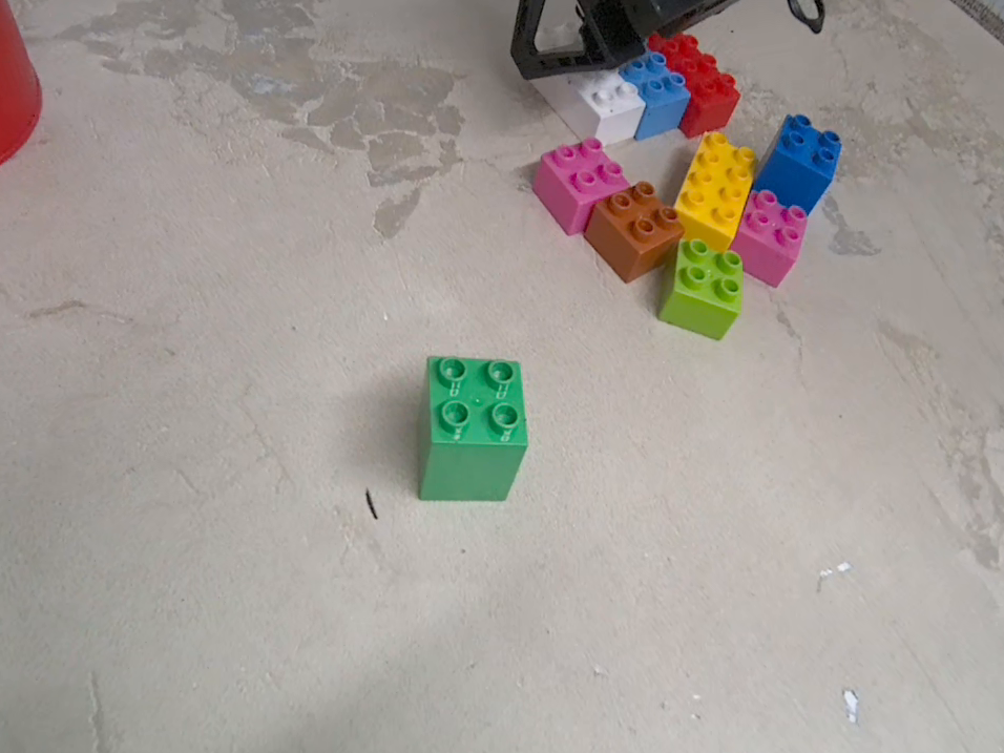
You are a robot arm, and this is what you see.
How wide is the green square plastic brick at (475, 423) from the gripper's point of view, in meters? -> 0.032 meters
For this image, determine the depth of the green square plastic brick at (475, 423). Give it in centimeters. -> 23.0 centimeters
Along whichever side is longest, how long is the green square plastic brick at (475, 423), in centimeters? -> 4.6 centimeters
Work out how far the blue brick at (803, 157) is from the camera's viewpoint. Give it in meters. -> 0.344 meters
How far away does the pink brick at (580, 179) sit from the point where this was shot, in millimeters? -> 317 millimeters
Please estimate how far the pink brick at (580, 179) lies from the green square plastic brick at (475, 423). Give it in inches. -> 5.7 inches
